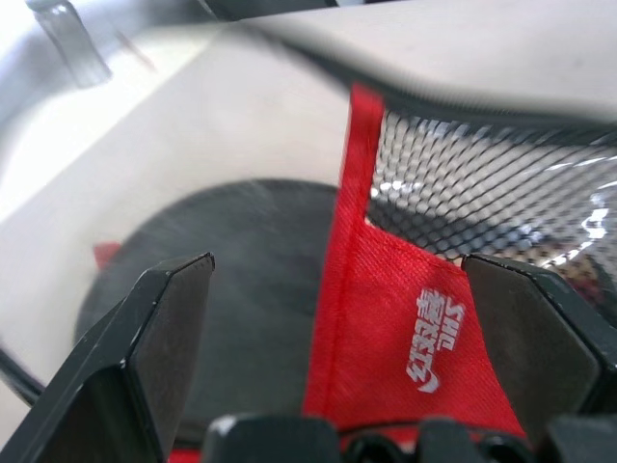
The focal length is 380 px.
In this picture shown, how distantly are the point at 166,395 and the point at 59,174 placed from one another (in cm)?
41.0

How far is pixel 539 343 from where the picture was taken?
72 mm

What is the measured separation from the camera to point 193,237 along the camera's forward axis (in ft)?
0.877

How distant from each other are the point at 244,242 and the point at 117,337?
0.192 m

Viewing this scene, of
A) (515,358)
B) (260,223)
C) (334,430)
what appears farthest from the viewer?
(260,223)

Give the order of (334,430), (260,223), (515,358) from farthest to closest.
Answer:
1. (260,223)
2. (515,358)
3. (334,430)

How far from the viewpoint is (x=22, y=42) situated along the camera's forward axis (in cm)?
50.0

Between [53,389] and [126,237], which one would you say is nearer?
[53,389]

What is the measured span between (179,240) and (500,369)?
229 millimetres

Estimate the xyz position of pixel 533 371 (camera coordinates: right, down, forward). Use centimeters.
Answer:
(4.4, 2.7, 7.3)

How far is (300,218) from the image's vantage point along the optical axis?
25.9 centimetres

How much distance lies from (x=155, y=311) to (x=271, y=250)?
0.176 meters

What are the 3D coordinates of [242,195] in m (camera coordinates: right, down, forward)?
(-0.050, -0.029, 0.289)

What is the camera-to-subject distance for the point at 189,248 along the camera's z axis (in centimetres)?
26.1

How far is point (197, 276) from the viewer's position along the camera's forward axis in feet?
0.296

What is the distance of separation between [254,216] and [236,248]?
3.0 cm

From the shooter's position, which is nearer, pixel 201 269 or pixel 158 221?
pixel 201 269

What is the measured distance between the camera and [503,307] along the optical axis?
0.280 ft

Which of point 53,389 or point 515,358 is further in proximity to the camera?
point 515,358

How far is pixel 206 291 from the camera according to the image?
0.100 meters

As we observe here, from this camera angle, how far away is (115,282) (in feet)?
0.830

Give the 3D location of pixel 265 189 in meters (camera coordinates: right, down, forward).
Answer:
(-0.032, -0.033, 0.289)

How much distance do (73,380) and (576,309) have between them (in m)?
0.085
